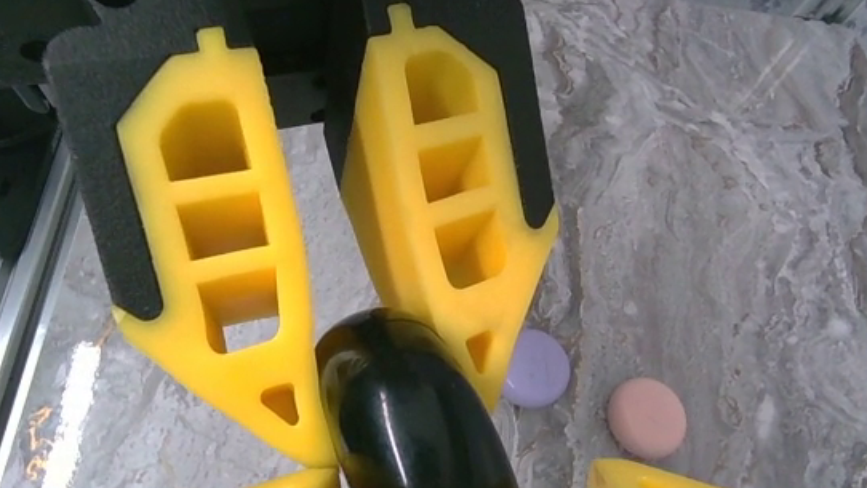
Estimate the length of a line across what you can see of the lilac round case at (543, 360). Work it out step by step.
Actual size ≈ 4.7 cm
Edge pixels: (529, 407), (551, 335)
Size in pixels = √((551 − 529)² + (407 − 335)²) = 75 px
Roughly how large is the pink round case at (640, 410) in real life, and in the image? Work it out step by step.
Actual size ≈ 4.8 cm
Edge pixels: (622, 386), (672, 452)
Size in pixels = √((672 − 622)² + (452 − 386)²) = 83 px
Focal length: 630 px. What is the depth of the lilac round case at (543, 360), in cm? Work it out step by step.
Distance = focal length × actual size ÷ size in pixels = 630 × 4.7 ÷ 75 = 39.5 cm
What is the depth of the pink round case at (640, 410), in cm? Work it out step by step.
Distance = focal length × actual size ÷ size in pixels = 630 × 4.8 ÷ 83 = 36.4 cm
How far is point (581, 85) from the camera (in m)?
0.544
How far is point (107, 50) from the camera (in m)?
0.079
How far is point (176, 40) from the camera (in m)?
0.082
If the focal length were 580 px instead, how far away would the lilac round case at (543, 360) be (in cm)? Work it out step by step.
Distance = focal length × actual size ÷ size in pixels = 580 × 4.7 ÷ 75 = 36.3 cm
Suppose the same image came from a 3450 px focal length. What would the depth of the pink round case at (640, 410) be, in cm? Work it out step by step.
Distance = focal length × actual size ÷ size in pixels = 3450 × 4.8 ÷ 83 = 199.5 cm
